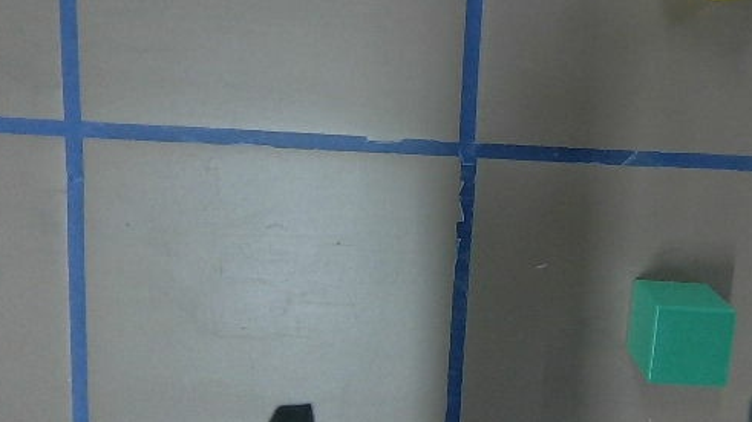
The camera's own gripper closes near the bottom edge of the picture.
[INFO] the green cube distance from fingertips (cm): 28
